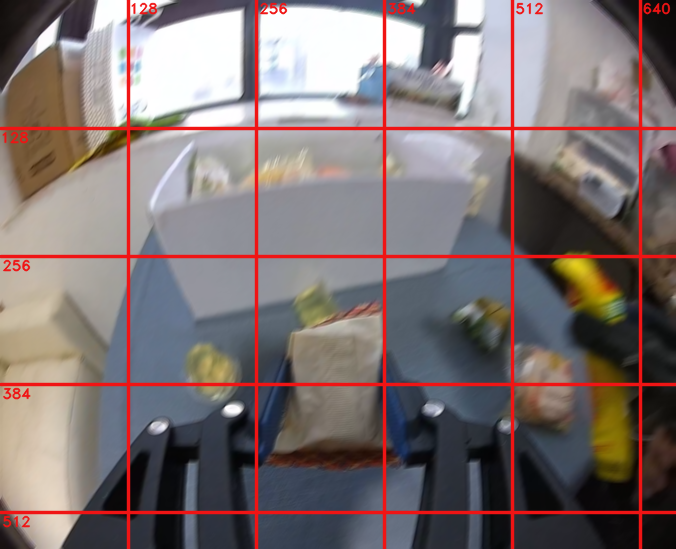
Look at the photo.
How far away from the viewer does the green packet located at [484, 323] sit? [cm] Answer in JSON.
{"estimate_cm": 20.8}

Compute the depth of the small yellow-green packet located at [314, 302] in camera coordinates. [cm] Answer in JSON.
{"estimate_cm": 22.9}

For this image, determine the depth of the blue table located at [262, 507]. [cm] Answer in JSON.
{"estimate_cm": 12.3}

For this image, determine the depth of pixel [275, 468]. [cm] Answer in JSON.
{"estimate_cm": 14.5}

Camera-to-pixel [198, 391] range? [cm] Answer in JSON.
{"estimate_cm": 17.7}

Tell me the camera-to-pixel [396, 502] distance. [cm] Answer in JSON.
{"estimate_cm": 12.9}

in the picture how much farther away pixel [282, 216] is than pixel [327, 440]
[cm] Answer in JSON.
{"estimate_cm": 8.3}

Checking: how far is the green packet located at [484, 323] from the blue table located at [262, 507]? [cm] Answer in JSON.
{"estimate_cm": 23.3}

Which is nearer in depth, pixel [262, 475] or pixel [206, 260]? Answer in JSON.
{"estimate": "pixel [262, 475]"}

